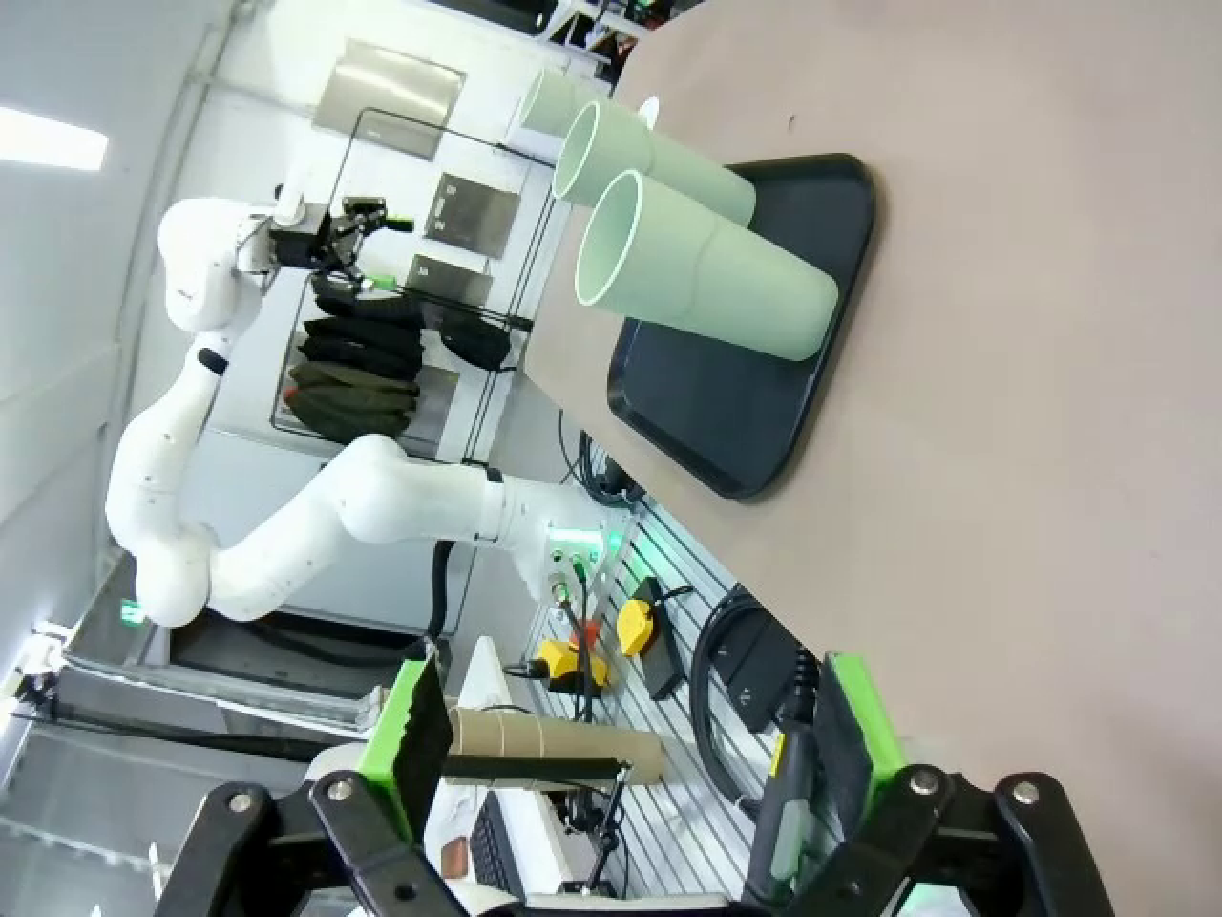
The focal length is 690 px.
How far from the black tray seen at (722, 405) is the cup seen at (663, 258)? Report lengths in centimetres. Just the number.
19.5

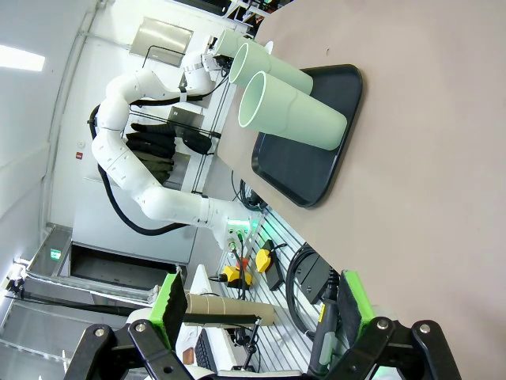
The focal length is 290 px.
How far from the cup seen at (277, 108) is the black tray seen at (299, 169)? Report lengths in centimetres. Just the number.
19.2

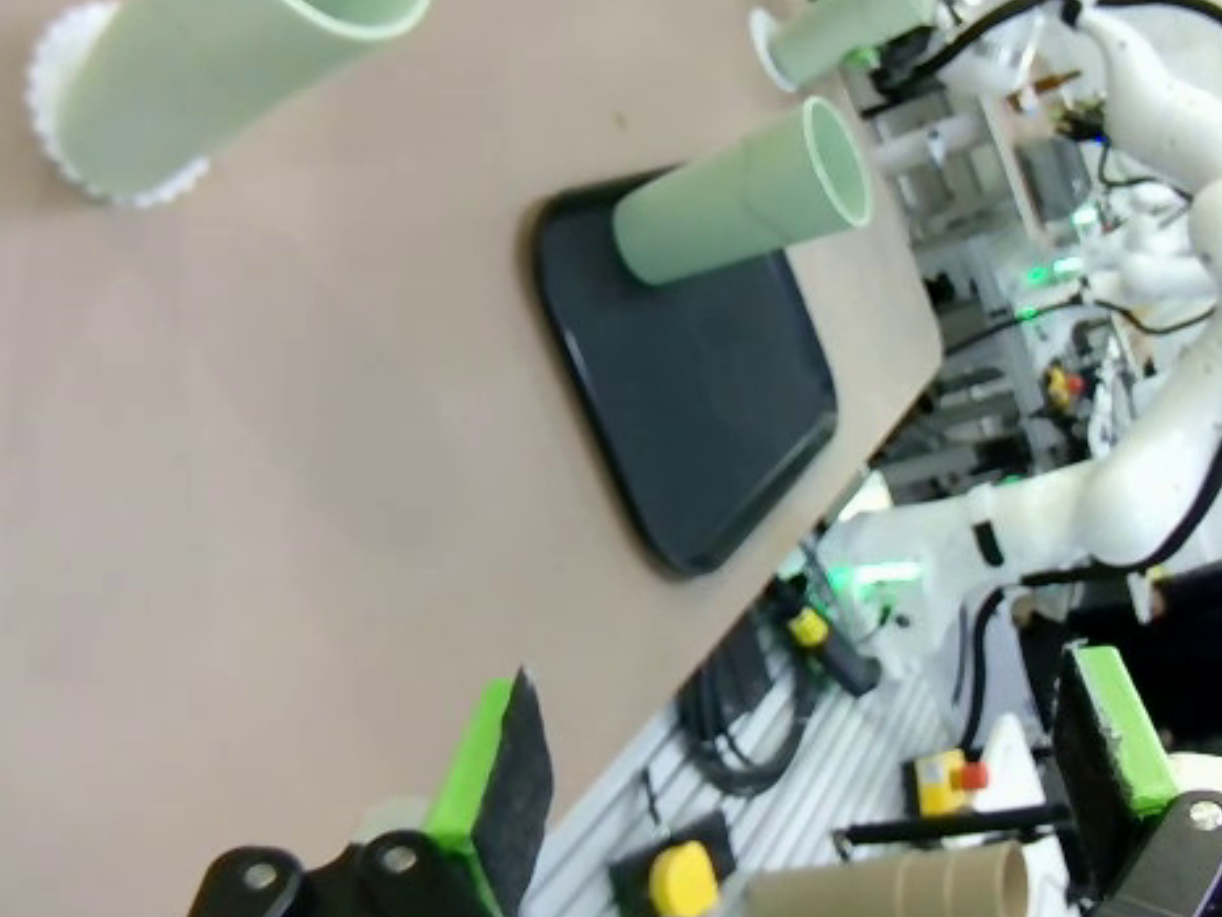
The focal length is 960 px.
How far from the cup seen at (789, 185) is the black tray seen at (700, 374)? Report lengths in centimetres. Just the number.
18.3

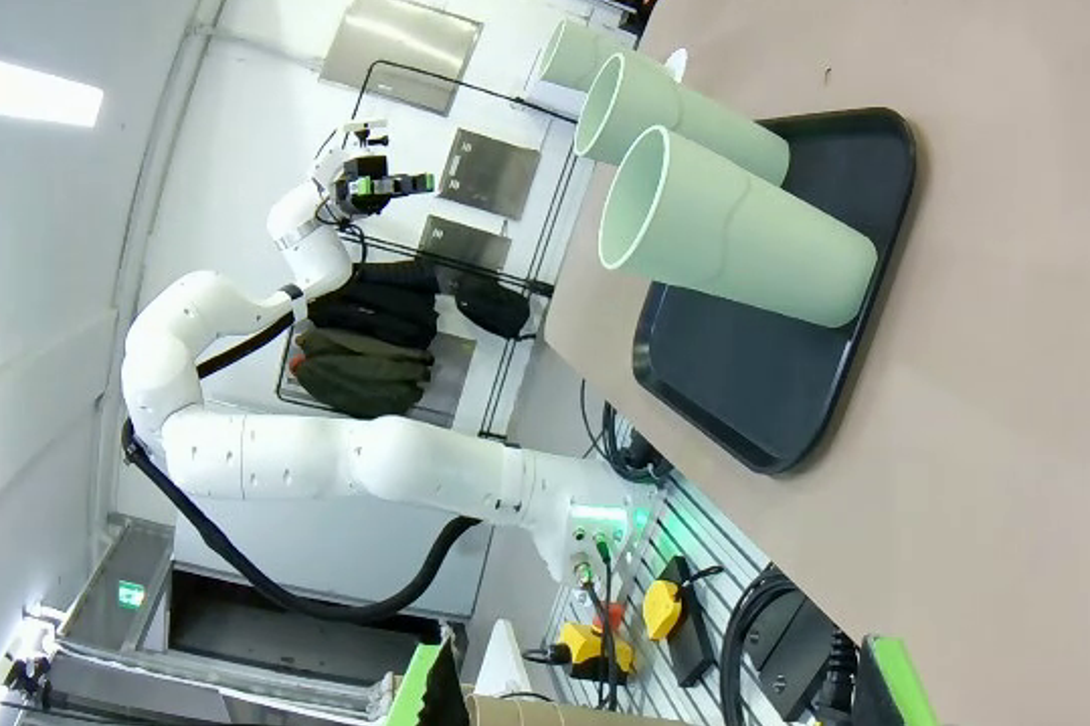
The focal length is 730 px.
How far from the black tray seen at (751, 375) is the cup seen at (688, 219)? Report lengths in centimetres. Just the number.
19.9

